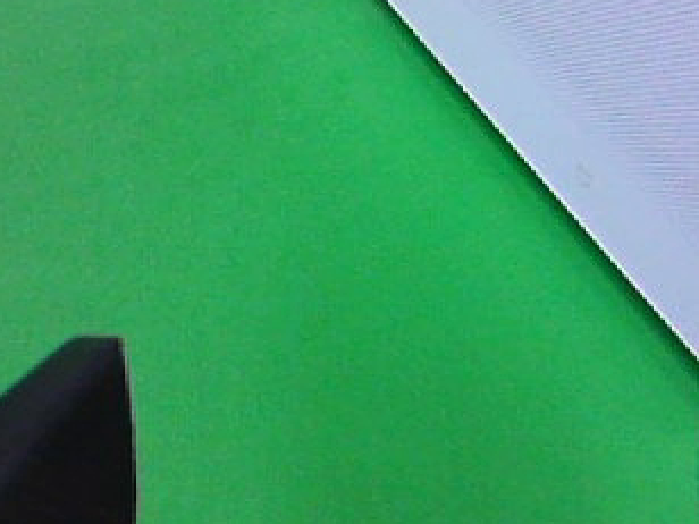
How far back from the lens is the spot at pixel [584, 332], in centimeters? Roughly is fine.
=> 41 centimeters
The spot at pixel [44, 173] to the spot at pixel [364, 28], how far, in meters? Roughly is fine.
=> 0.16 meters
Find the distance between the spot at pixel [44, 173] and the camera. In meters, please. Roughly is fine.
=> 0.48 meters
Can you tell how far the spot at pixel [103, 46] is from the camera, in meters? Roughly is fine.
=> 0.52 meters
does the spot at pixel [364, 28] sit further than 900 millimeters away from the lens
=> no
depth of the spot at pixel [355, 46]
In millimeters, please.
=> 508 millimeters
